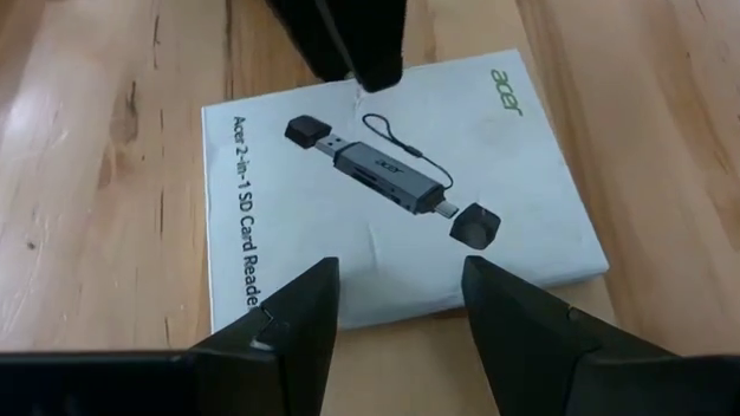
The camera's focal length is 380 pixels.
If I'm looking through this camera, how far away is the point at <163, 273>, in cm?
13.0 cm, roughly.

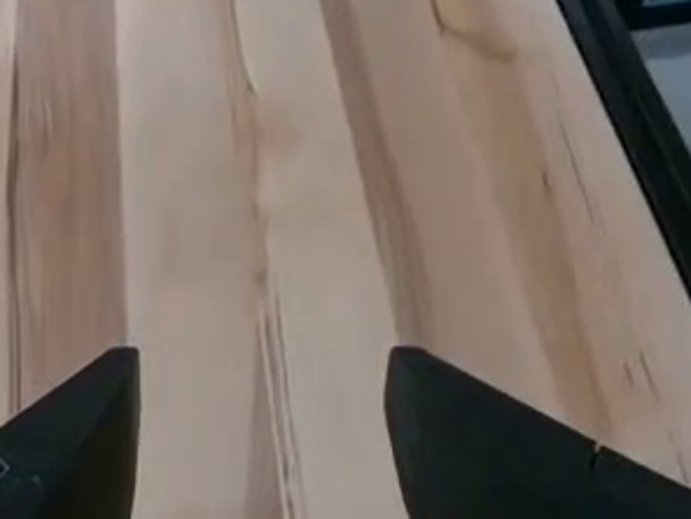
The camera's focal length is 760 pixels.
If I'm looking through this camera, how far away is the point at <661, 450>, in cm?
23.6 cm, roughly.

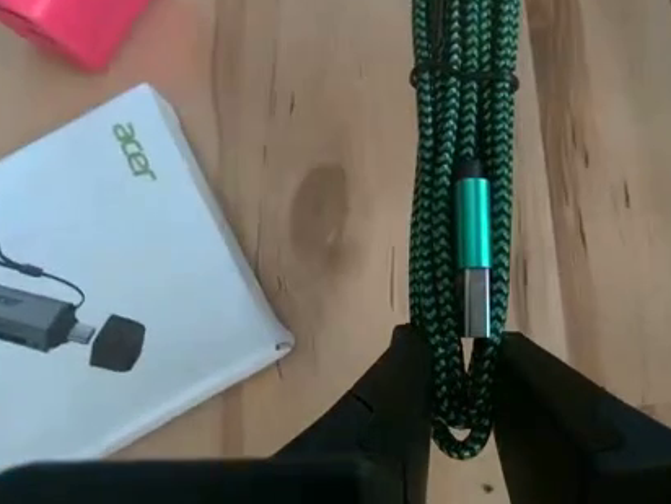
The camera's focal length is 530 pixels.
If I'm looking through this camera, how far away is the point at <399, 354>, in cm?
8.9 cm, roughly.

